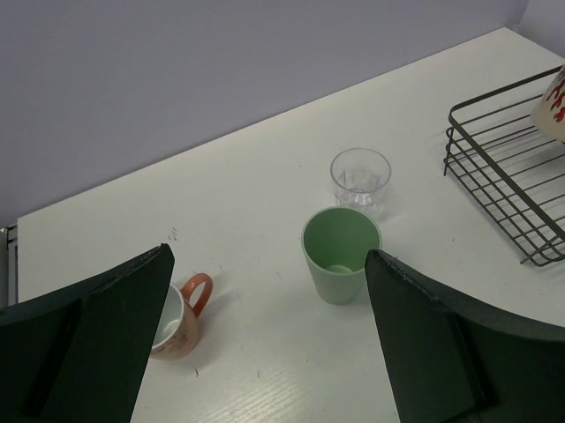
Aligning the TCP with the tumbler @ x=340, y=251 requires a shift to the right.
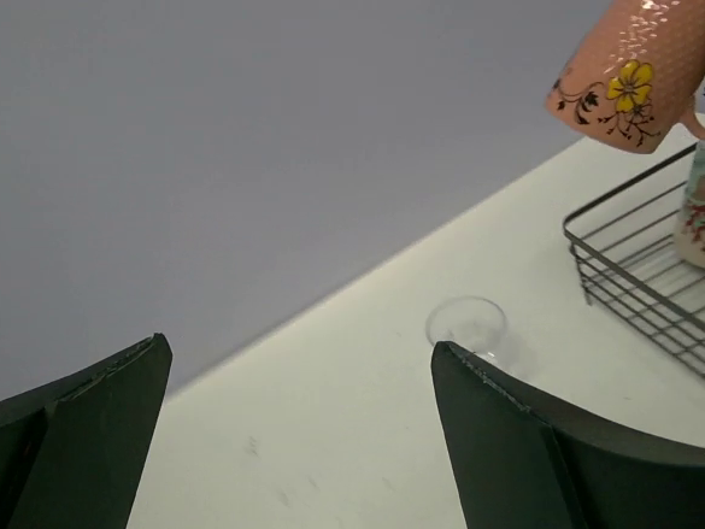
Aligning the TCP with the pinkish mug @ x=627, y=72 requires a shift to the right.
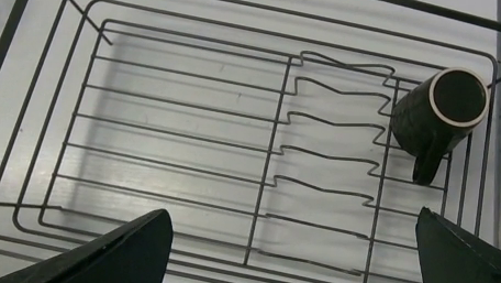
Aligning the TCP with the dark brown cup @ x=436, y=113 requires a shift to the right.
